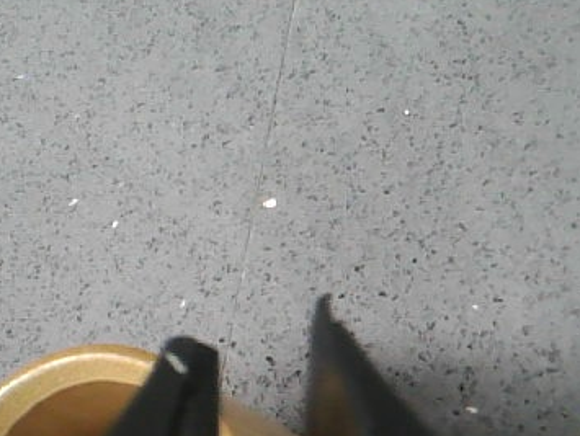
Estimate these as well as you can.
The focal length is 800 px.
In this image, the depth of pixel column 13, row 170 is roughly 40.1 centimetres.
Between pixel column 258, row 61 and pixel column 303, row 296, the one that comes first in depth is pixel column 303, row 296.
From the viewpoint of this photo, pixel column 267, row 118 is 35.9 centimetres away.
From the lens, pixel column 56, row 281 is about 36.2 centimetres away.
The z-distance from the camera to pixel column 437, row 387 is 28.6 centimetres.
